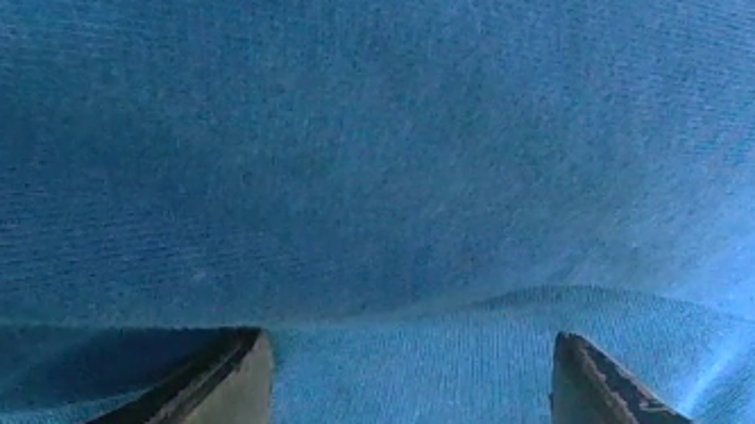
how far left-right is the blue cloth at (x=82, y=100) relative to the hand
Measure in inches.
The side-to-side move that centers the gripper on the blue cloth at (x=82, y=100) is 1.1 inches to the left.
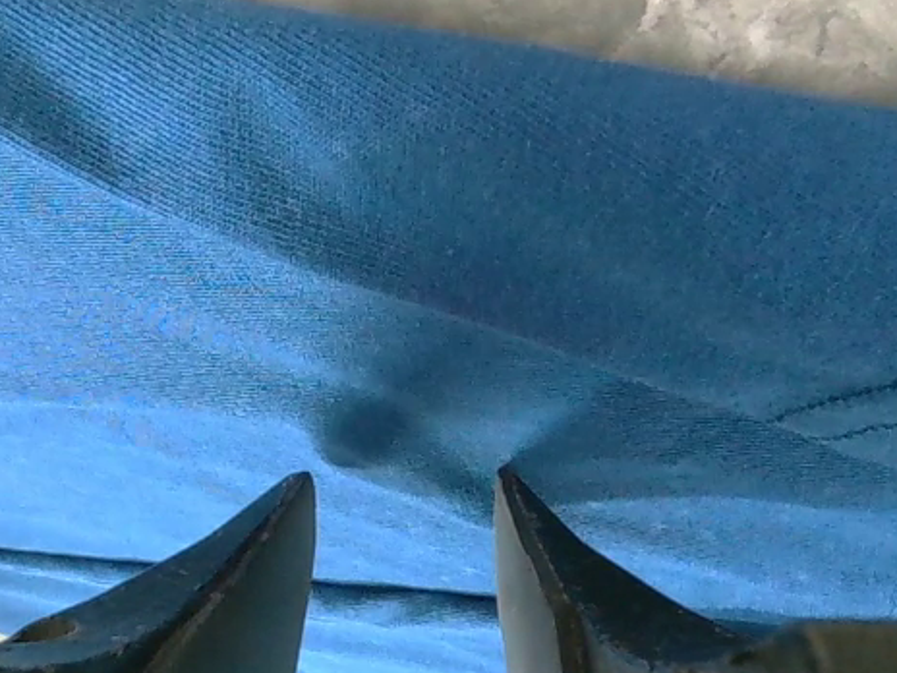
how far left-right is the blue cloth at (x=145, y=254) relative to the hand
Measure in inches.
The side-to-side move that centers the gripper on the blue cloth at (x=145, y=254) is 1.6 inches to the left.
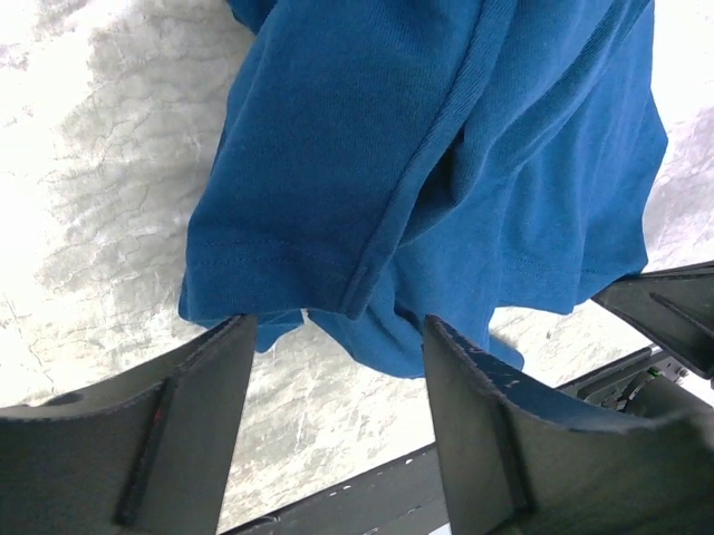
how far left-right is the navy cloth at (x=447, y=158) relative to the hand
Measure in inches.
The side-to-side move that centers the gripper on the navy cloth at (x=447, y=158) is 1.2 inches to the right.
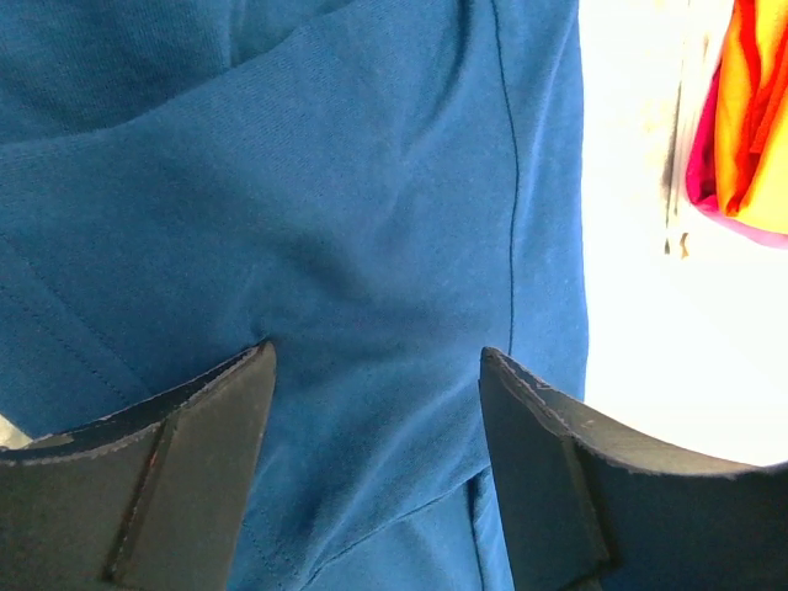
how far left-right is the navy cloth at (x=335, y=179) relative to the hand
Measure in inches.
The side-to-side move that centers the gripper on the navy cloth at (x=335, y=179) is 0.5 inches to the left.
